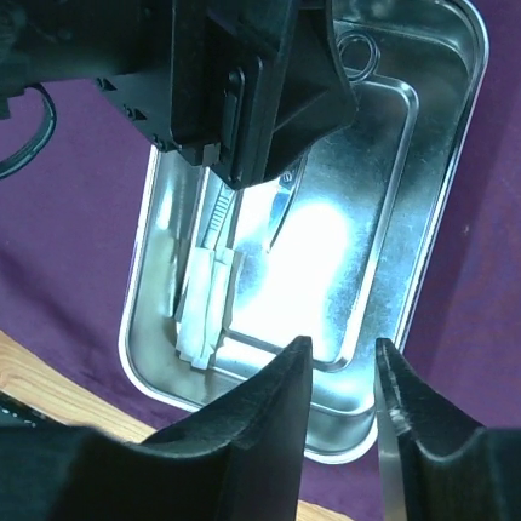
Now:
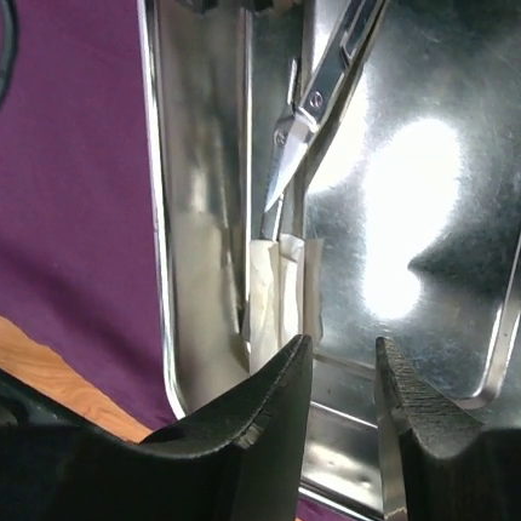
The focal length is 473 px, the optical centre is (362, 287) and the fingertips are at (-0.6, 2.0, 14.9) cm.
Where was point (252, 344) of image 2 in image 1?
[182, 323]
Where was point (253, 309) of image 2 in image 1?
[189, 297]
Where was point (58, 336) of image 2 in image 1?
out of view
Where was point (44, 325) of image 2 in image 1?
out of view
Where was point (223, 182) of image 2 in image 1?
[181, 207]
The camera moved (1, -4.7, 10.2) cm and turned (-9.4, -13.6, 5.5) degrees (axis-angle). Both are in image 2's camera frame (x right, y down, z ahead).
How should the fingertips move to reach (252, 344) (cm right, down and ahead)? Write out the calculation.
Match in image 1: (182, 323)
Lens distortion: small
Without the rotation = (182, 323) rotated by (9.4, 13.6, -5.5) degrees = (302, 256)
Parallax in y = 256 - 344 = -88 px
Pixels from centre = 256 - 287 = -31 px
Depth = (focal length × move down - pixels from centre × move ahead) / parallax = (473 × (-4.7) - (-31) × 10.2) / (-88) = (-2223.1 - (-316.2)) / (-88) = -1906.9 / (-88) = 21.7 cm
Right of the camera = (x - centre x) × depth / focal length = (252 - 362) × 21.7 / 473 = -5.0 cm
Down from the camera = (y - centre y) × depth / focal length = (344 - 287) × 21.7 / 473 = 2.6 cm
Offset = (right, down, depth) - fingertips = (-5.0, 2.6, 21.7) - (-0.6, 2.0, 14.9) = (-4.4, 0.6, 6.8) cm
Is that point where the fingertips would close? no
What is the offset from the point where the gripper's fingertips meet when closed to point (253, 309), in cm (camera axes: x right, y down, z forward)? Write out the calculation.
Match in image 1: (189, 297)
Lens distortion: small
Without the rotation = (189, 297) rotated by (9.4, 13.6, -5.5) degrees = (305, 231)
Parallax in y = 231 - 309 = -78 px
Pixels from centre = 231 - 287 = -56 px
Depth = (focal length × move down - pixels from centre × move ahead) / parallax = (473 × (-4.7) - (-56) × 10.2) / (-78) = (-2223.1 - (-571.2)) / (-78) = -1651.9 / (-78) = 21.2 cm
Right of the camera = (x - centre x) × depth / focal length = (253 - 362) × 21.2 / 473 = -4.9 cm
Down from the camera = (y - centre y) × depth / focal length = (309 - 287) × 21.2 / 473 = 1.0 cm
Offset = (right, down, depth) - fingertips = (-4.9, 1.0, 21.2) - (-0.6, 2.0, 14.9) = (-4.3, -1.0, 6.3) cm
Is that point where the fingertips would close? no
